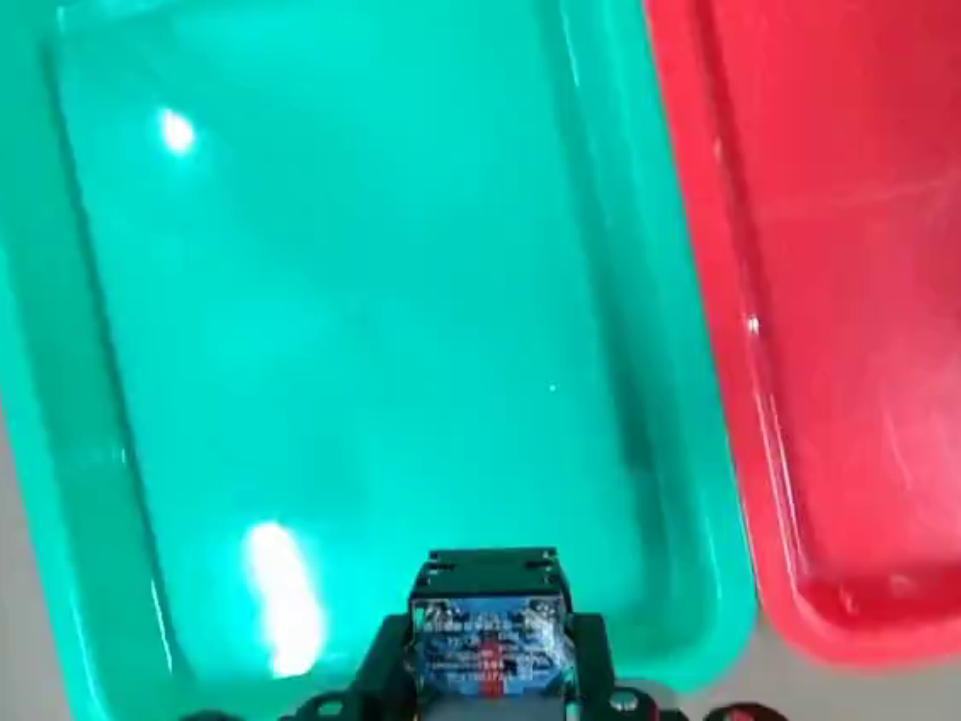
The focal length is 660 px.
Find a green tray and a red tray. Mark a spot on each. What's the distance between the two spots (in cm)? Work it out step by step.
Green tray: at (346, 306), depth: about 27.0 cm
Red tray: at (878, 148), depth: about 25.4 cm
Difference across the image: about 21.9 cm
Depth difference = 27.0 - 25.4 = 1.6 cm
Straight-line distance = sqrt(difference across the image^2 + depth difference^2) = sqrt(21.9^2 + 1.6^2) = 22.0 cm
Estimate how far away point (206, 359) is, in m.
0.28
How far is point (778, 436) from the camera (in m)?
0.26
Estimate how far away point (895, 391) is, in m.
0.26
